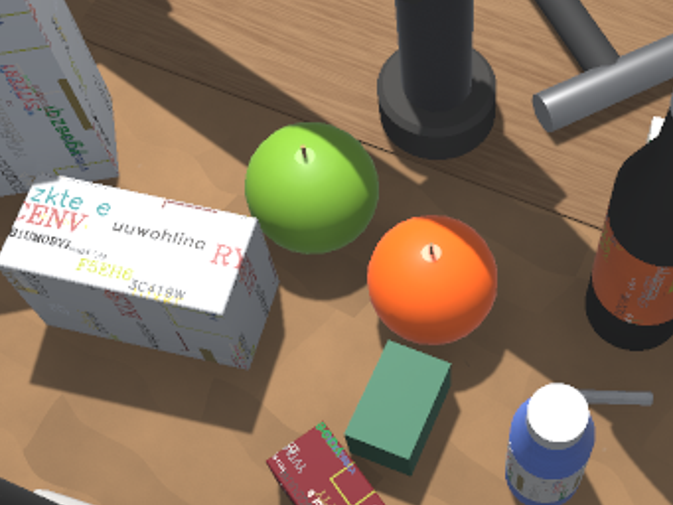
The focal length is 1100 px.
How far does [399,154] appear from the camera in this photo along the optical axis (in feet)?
2.358

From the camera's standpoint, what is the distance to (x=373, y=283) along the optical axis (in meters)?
0.625

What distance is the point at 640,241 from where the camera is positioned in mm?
530

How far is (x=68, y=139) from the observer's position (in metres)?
0.689

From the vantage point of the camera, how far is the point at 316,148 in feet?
2.110

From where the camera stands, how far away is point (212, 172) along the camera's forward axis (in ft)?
2.389

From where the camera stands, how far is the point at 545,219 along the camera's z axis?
69.0 cm
